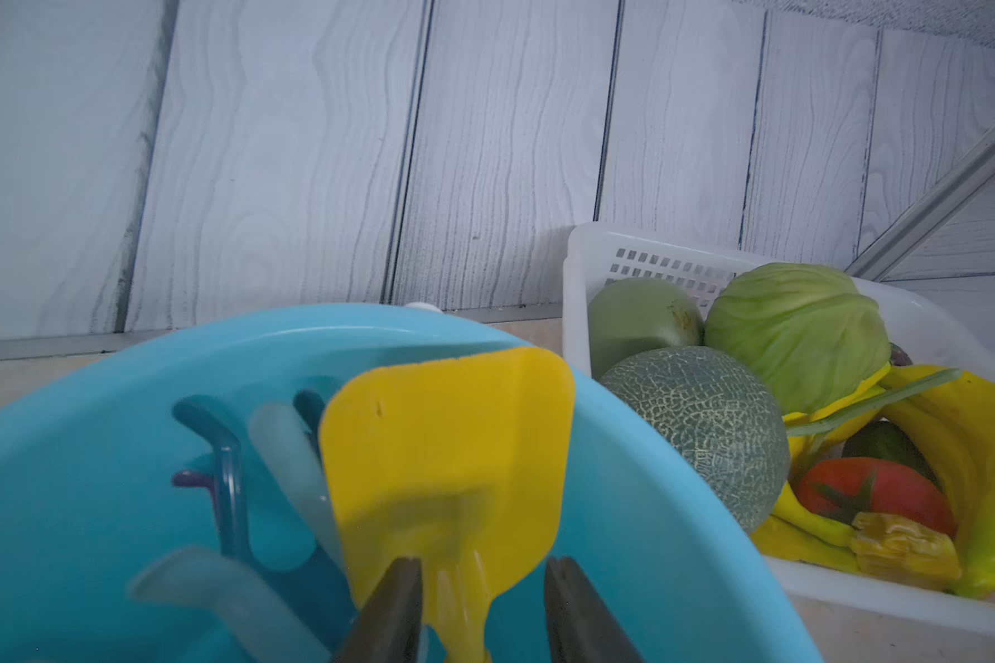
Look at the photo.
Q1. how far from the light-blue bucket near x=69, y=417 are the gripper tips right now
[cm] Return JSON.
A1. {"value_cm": 10.7}

